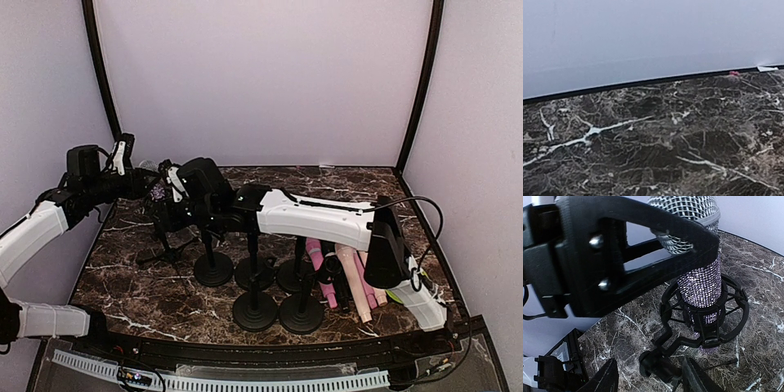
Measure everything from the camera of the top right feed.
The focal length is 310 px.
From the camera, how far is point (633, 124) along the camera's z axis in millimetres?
497

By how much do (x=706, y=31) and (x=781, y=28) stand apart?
0.216 metres

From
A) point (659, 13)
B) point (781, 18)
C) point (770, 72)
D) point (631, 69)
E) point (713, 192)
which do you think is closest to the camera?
point (713, 192)

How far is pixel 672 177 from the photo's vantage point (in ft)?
1.413

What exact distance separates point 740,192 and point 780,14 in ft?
1.390

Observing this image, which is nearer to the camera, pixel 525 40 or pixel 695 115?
pixel 525 40

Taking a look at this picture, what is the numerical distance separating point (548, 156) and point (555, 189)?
57 millimetres

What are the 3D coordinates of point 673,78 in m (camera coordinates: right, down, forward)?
(0.041, -0.039, 0.627)

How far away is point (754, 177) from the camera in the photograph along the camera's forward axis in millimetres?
453

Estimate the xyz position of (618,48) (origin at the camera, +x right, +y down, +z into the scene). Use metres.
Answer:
(-0.061, -0.087, 0.542)

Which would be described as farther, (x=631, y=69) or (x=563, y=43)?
(x=631, y=69)

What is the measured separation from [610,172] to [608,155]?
28 mm

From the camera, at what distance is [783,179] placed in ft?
1.505

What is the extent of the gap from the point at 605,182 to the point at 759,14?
463 millimetres

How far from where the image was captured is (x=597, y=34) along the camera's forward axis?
505mm

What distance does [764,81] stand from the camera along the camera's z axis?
0.666 metres

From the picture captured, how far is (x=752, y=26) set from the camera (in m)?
0.638

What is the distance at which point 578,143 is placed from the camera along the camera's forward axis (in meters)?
0.451

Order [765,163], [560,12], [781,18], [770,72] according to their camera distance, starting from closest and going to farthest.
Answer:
[560,12] → [765,163] → [781,18] → [770,72]

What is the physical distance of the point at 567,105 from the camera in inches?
19.88

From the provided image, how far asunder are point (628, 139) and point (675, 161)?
0.080 m

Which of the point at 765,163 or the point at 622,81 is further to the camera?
the point at 622,81

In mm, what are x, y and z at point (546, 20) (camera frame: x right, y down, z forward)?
(-164, -120, 448)
